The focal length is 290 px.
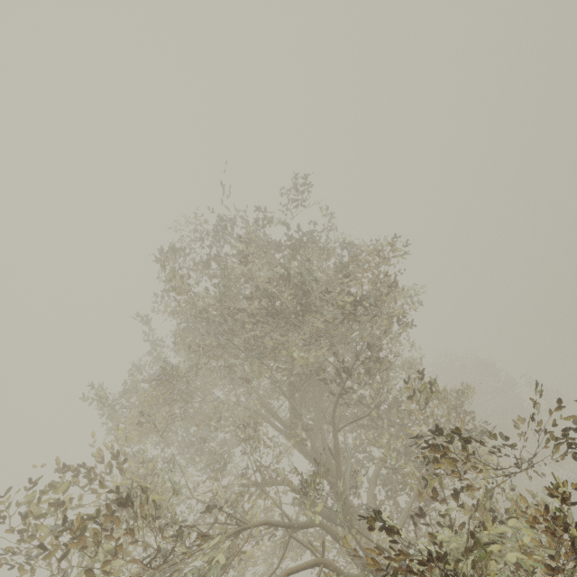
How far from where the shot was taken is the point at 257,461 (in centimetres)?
661

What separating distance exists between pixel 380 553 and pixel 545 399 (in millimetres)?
34806

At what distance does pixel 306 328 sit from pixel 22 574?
5.20 meters

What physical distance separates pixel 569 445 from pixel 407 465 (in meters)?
4.51

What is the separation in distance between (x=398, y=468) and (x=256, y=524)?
403 centimetres

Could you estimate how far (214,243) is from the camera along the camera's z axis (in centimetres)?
972

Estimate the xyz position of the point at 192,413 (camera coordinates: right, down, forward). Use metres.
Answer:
(-3.02, 3.92, 9.06)

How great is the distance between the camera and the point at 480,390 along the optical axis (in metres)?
28.0

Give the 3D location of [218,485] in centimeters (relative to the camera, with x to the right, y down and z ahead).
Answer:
(-183, 515, 754)

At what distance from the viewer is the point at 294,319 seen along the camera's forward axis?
730 centimetres

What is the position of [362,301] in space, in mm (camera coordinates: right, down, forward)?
(1556, 273, 6035)

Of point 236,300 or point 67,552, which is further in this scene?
point 236,300

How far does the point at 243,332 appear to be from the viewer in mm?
8086

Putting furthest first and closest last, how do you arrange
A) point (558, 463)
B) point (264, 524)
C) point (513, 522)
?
point (558, 463) > point (264, 524) > point (513, 522)

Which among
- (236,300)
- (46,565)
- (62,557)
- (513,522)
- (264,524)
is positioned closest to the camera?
(62,557)

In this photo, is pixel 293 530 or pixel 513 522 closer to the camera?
pixel 513 522

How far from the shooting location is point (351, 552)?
18.6ft

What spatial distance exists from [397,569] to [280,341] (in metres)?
4.09

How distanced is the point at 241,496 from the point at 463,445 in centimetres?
474

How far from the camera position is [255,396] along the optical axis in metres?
10.1

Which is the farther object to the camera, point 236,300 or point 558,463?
point 558,463

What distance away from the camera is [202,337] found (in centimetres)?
902

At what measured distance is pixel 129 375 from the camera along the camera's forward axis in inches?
353
